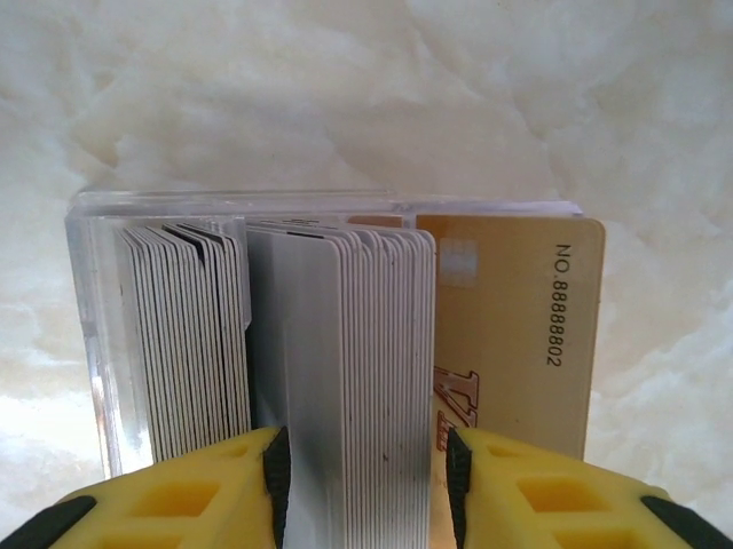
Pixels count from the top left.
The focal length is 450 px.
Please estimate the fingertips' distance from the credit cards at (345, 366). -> Approximately 2.4 cm.
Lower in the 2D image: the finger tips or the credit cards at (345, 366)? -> The finger tips.
